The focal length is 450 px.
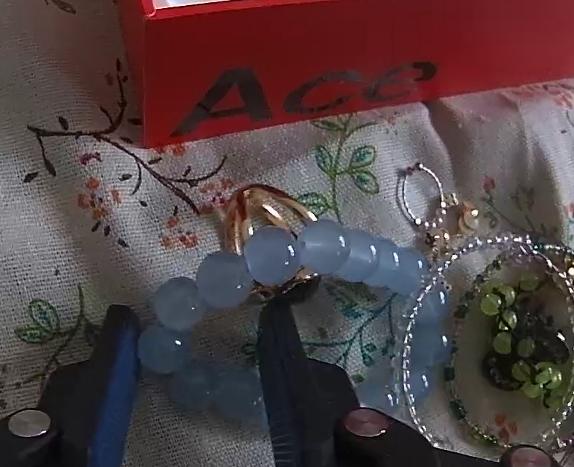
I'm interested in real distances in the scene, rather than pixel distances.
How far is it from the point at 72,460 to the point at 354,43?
96mm

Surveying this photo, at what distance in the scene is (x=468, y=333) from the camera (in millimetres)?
143

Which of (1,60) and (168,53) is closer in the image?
(168,53)

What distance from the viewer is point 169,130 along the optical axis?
0.126 metres

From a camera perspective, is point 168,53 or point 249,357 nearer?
point 168,53

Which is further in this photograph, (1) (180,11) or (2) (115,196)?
(2) (115,196)

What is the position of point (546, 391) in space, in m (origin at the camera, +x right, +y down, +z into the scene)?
(0.078, 0.048, 0.143)

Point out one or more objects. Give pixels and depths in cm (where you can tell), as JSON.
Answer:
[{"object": "blue bracelet", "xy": [277, 266]}, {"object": "clear bangles", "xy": [497, 339]}, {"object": "red box", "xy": [387, 39], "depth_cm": 11.3}]

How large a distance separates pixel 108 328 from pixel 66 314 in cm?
1.7

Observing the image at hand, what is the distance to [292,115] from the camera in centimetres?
14.0

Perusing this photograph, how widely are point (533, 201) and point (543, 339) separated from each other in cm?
4.5

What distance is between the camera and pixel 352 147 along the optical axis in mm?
147

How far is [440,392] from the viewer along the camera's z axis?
137 mm

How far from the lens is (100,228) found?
0.121 m

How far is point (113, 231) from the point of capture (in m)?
0.122

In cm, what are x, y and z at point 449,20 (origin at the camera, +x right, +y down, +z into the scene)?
(3.8, -4.7, 11.2)

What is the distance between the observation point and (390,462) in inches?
2.87
